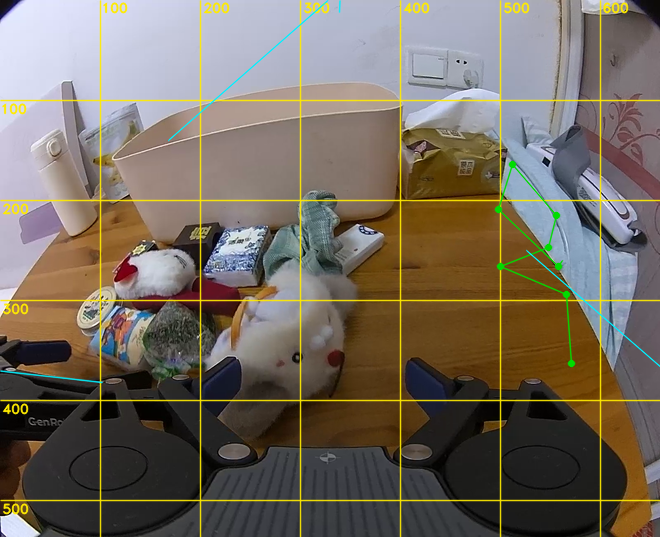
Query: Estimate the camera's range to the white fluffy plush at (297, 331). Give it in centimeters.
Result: Around 16.1 cm
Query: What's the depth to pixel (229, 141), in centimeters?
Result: Around 21.9 cm
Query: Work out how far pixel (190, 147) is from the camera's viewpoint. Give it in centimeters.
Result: Around 21.8 cm
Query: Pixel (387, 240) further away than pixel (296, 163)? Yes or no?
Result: Yes
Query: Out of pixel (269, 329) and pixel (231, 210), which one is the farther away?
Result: Pixel (231, 210)
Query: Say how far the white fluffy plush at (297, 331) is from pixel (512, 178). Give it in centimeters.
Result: Around 37.7 cm
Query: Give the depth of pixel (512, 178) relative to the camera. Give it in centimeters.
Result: Around 35.3 cm
